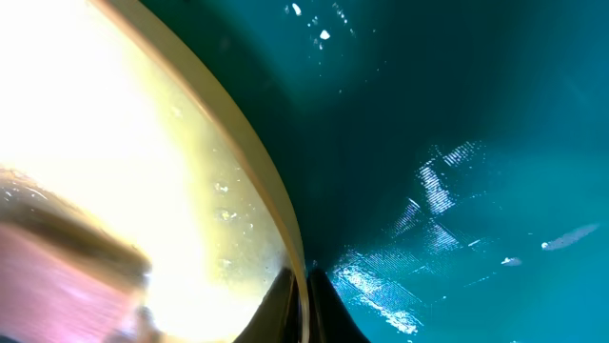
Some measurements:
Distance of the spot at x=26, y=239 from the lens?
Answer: around 125 millimetres
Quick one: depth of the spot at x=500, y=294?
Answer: around 93 millimetres
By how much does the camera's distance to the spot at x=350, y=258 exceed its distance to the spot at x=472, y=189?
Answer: around 22 millimetres
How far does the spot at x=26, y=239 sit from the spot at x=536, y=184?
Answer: around 177 millimetres
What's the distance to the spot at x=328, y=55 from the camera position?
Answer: around 65 millimetres
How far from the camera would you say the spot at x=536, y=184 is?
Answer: around 71 millimetres
